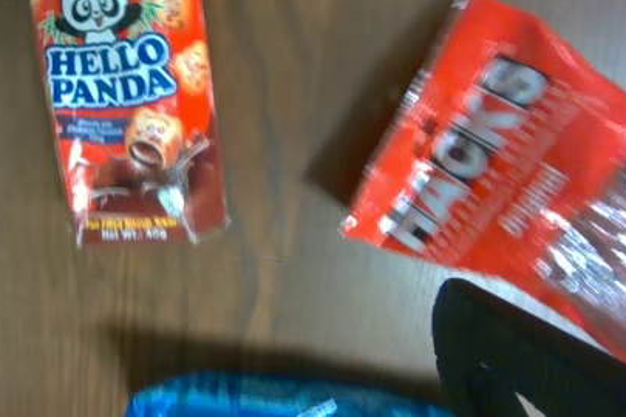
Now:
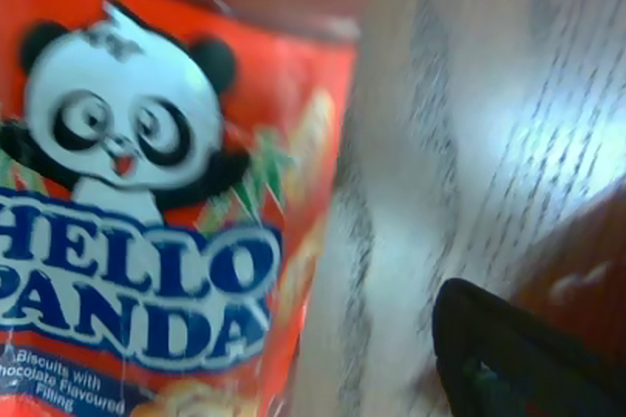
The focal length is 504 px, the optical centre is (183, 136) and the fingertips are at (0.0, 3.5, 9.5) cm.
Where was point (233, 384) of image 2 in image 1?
[163, 109]
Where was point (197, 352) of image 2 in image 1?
[142, 93]
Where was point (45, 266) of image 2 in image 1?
[82, 76]
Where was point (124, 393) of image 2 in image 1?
[121, 123]
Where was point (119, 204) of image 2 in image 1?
[101, 38]
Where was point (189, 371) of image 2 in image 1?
[142, 104]
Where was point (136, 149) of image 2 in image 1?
[101, 13]
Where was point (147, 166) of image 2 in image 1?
[106, 18]
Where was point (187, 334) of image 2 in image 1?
[136, 85]
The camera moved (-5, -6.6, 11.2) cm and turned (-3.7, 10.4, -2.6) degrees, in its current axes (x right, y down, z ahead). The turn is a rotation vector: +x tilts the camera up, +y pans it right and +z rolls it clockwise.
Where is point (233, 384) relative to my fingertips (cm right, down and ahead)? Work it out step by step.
In image 1: (163, 109)
Lens distortion: small
Without the rotation = (163, 109) rotated by (3.7, -10.4, 2.6) degrees = (71, 72)
Disparity in y = 72 - 384 = -312 px
Pixels from centre = 72 - 136 = -64 px
Depth = (focal length * move down - pixels from centre * move ahead) / disparity = (504 * (-6.6) - (-64) * 11.2) / (-312) = (-3326.4 - (-716.8)) / (-312) = -2609.6 / (-312) = 8.4 cm
Right of the camera = (x - centre x) * depth / focal length = (233 - 183) * 8.4 / 504 = 0.8 cm
Down from the camera = (y - centre y) * depth / focal length = (384 - 136) * 8.4 / 504 = 4.1 cm
Offset = (right, down, depth) - fingertips = (0.8, 4.1, 8.4) - (0.0, 3.5, 9.5) = (0.8, 0.6, -1.1) cm
Between the fingers? yes
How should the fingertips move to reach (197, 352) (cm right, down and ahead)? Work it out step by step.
In image 1: (142, 93)
Lens distortion: small
Without the rotation = (142, 93) rotated by (3.7, -10.4, 2.6) degrees = (50, 54)
Disparity in y = 54 - 352 = -298 px
Pixels from centre = 54 - 136 = -82 px
Depth = (focal length * move down - pixels from centre * move ahead) / disparity = (504 * (-6.6) - (-82) * 11.2) / (-298) = (-3326.4 - (-918.4)) / (-298) = -2408 / (-298) = 8.1 cm
Right of the camera = (x - centre x) * depth / focal length = (197 - 183) * 8.1 / 504 = 0.2 cm
Down from the camera = (y - centre y) * depth / focal length = (352 - 136) * 8.1 / 504 = 3.5 cm
Offset = (right, down, depth) - fingertips = (0.2, 3.5, 8.1) - (0.0, 3.5, 9.5) = (0.2, 0.0, -1.4) cm
Between the fingers? yes
